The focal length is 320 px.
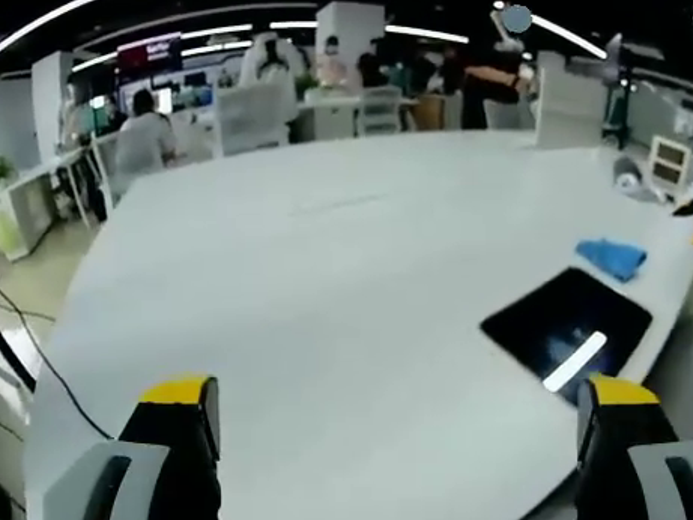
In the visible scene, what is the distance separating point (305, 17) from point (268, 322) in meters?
4.690

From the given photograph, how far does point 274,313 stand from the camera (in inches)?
14.77

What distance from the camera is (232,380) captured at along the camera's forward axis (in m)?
0.291

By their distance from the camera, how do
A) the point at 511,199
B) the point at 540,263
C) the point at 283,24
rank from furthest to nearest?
1. the point at 283,24
2. the point at 511,199
3. the point at 540,263

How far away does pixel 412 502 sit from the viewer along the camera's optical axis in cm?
18.2

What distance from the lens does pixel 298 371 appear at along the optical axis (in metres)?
0.299

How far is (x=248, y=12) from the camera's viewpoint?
3.282m

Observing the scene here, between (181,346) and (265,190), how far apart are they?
0.515 m

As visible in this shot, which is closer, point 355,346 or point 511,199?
point 355,346

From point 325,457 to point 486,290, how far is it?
0.929 feet

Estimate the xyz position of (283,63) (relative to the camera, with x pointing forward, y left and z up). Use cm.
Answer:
(222.2, 56.6, 157.3)

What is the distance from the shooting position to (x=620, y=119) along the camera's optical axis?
1388 millimetres

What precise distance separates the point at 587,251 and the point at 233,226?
64.1 cm

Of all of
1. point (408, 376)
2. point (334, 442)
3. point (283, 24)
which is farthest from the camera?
point (283, 24)

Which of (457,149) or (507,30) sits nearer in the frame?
(457,149)

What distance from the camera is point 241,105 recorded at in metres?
1.783

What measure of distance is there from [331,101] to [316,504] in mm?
3120

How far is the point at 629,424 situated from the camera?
5.5cm

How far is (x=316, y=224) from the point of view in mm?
576

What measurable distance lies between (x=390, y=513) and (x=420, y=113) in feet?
13.360

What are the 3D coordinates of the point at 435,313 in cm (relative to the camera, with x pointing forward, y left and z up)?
(35.7, -10.1, -6.3)

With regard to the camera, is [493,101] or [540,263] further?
[493,101]

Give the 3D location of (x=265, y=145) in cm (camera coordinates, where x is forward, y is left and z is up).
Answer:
(198.8, 55.7, 75.0)
